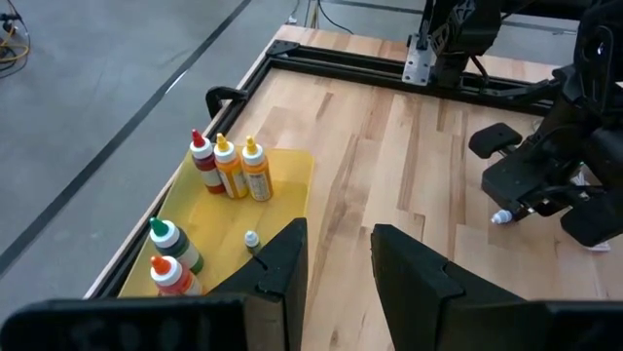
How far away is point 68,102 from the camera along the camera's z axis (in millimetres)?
1963

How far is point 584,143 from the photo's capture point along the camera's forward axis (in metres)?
0.30

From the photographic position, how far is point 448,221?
0.46 metres

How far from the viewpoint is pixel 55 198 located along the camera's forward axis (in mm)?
1533

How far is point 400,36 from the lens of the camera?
89.57 inches

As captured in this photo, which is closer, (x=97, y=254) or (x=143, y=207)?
(x=97, y=254)

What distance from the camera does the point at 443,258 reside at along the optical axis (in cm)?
7.6

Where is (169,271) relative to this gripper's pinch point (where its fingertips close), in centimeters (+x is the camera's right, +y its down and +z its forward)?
(-15.7, 7.5, 20.9)

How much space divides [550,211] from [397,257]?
0.40 metres

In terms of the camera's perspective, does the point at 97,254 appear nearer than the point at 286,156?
No

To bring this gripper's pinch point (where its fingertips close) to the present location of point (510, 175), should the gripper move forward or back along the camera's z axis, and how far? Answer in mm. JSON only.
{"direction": "forward", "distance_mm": 246}

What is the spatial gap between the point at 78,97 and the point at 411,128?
2.25 m

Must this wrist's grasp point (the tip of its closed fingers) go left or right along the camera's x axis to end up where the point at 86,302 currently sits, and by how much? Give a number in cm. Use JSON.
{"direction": "left", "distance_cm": 3.5}

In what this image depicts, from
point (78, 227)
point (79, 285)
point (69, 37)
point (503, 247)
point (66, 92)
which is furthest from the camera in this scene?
point (69, 37)

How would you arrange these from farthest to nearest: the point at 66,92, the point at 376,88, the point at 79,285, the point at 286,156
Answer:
the point at 66,92
the point at 79,285
the point at 376,88
the point at 286,156

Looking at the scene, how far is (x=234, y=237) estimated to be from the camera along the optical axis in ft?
1.47

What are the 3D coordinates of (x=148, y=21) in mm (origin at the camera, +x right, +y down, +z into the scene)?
(-1349, -1273, 2539)

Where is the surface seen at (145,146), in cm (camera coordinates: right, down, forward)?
(-92.7, -17.5, 172.2)

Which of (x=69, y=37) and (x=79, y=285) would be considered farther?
(x=69, y=37)

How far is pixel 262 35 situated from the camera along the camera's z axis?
2361 millimetres

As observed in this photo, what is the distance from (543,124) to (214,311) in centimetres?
41.2

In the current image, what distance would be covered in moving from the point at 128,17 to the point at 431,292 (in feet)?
10.77

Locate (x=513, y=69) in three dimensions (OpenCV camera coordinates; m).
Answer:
(0.424, -0.231, 0.664)

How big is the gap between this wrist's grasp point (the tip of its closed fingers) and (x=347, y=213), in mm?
363

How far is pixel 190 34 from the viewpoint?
2.41 meters

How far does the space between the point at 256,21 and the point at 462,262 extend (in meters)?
2.56

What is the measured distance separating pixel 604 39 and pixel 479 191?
0.866 ft
